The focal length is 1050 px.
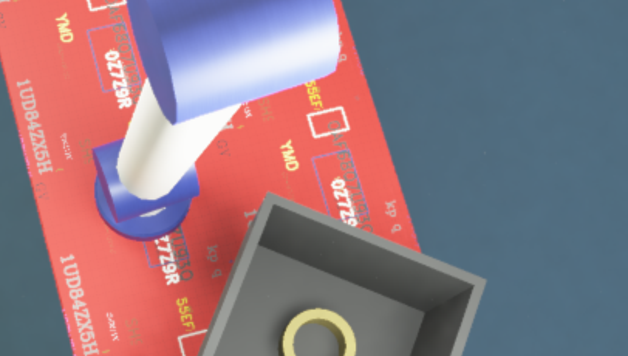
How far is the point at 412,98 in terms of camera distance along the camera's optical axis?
8.722 feet

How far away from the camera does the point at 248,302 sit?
4.992 ft

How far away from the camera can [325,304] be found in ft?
5.06

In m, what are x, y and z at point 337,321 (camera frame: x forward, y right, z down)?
(1.489, 0.034, 0.202)

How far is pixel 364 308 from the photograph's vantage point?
1.55 metres

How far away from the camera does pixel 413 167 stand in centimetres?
260.7

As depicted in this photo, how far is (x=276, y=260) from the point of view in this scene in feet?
5.08

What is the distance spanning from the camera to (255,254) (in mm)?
1544

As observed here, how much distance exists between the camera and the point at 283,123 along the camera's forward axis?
63.54 inches

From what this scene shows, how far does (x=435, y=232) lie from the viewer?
256.9cm
